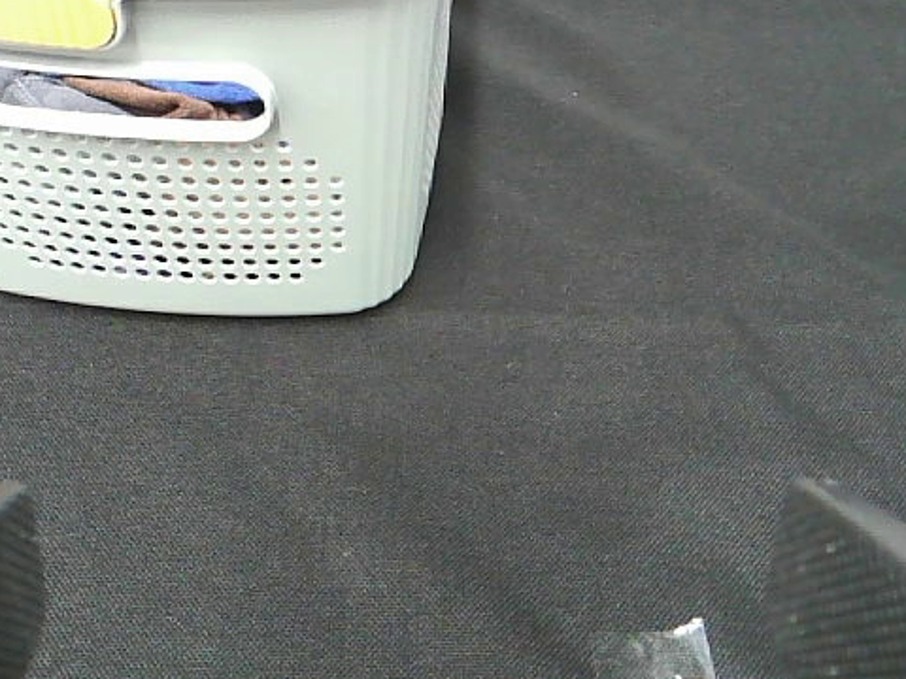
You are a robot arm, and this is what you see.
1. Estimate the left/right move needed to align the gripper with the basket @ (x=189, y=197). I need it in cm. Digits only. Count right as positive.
-8.9
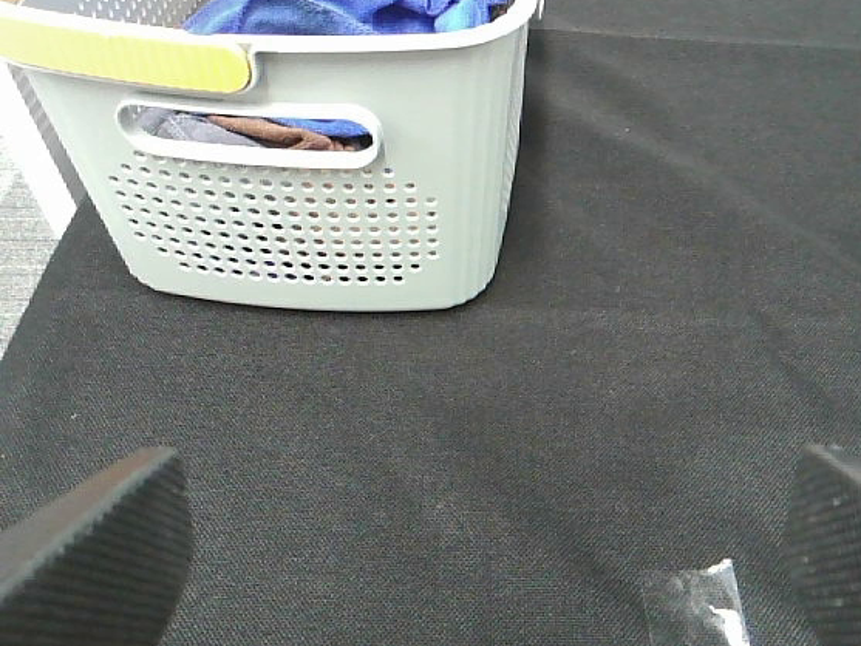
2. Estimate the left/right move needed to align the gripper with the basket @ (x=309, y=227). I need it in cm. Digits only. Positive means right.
-9.1
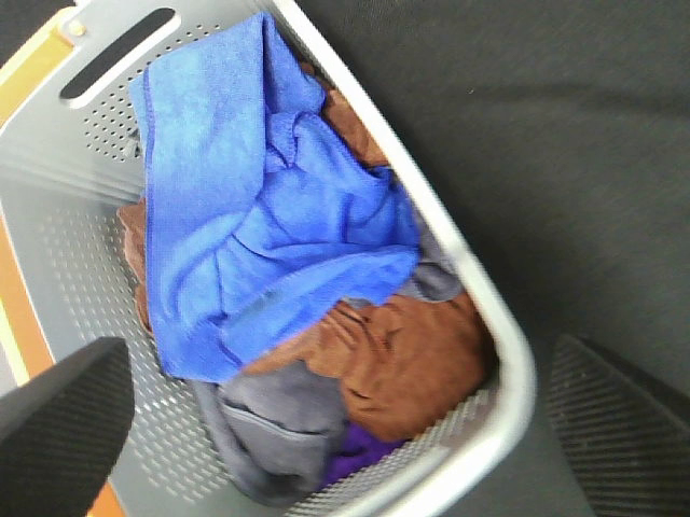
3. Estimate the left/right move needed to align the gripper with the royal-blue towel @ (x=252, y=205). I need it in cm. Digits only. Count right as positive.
-6.6
